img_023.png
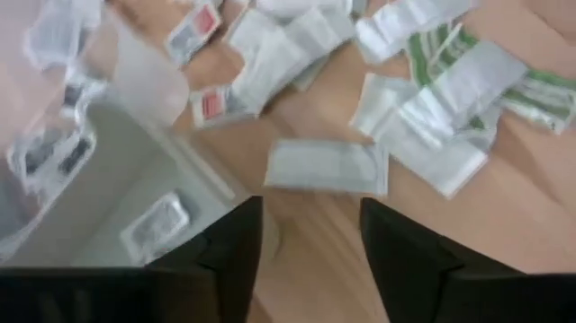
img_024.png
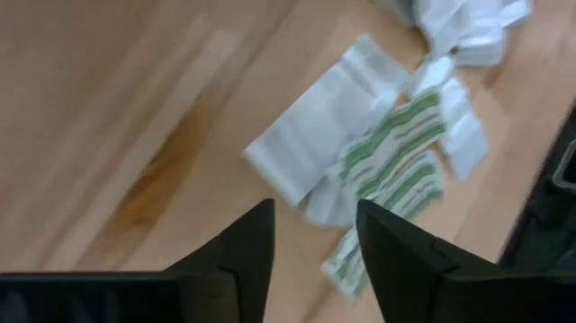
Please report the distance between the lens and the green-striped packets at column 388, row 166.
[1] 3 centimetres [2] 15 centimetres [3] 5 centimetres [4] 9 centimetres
[2] 15 centimetres
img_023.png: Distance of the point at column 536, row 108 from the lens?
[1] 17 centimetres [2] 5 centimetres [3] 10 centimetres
[1] 17 centimetres
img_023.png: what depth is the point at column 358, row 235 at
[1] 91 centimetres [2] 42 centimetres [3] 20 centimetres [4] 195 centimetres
[3] 20 centimetres
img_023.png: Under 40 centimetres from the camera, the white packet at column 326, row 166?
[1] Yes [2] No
[1] Yes
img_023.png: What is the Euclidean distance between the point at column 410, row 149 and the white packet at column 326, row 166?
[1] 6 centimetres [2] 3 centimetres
[1] 6 centimetres
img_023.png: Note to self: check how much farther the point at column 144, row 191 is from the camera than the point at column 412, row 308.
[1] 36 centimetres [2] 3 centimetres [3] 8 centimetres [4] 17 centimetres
[4] 17 centimetres
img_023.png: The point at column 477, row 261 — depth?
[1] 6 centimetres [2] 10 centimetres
[1] 6 centimetres
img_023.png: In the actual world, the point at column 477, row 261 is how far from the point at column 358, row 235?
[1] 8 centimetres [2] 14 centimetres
[2] 14 centimetres
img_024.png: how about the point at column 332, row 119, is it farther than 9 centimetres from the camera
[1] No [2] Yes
[2] Yes
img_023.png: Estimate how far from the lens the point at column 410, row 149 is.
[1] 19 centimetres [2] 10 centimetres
[1] 19 centimetres
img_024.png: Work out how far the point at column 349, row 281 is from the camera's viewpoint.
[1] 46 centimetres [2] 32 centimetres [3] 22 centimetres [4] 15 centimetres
[4] 15 centimetres
